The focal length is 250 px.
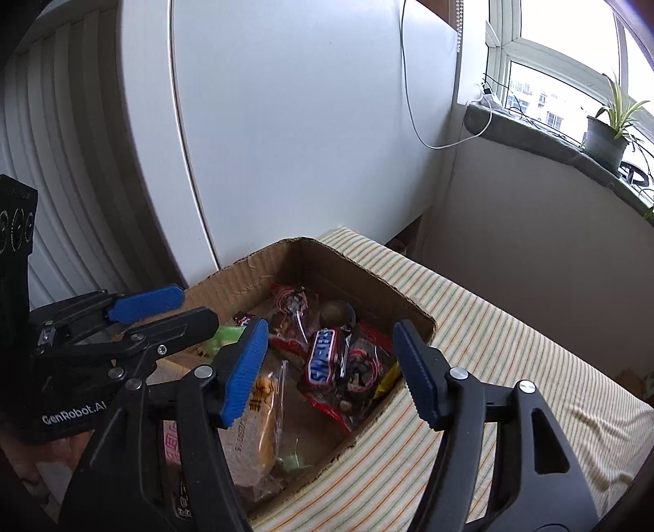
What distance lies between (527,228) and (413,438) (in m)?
0.595

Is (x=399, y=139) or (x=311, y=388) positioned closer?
(x=311, y=388)

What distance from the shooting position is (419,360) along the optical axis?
0.082m

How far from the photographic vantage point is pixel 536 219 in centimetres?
46.3

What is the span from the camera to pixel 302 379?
0.514 ft

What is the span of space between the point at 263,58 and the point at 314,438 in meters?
0.315

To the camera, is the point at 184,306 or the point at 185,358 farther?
the point at 184,306

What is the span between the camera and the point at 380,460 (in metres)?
0.143

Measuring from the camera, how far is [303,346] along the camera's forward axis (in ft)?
0.638

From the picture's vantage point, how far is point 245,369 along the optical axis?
3.28 inches

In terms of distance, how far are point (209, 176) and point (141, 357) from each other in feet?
0.532

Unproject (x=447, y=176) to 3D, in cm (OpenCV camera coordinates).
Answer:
(32.7, -22.5, 60.9)

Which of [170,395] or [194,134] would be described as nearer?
[170,395]

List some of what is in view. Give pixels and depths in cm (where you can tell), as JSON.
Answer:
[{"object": "white wall panel", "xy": [307, 123], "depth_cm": 24.4}, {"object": "potted plant", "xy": [605, 138]}]

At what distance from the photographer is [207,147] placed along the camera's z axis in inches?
6.96

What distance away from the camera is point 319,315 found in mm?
244

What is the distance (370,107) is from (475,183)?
413mm

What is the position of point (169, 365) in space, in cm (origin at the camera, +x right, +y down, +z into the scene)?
(-11.7, 7.8, 14.6)
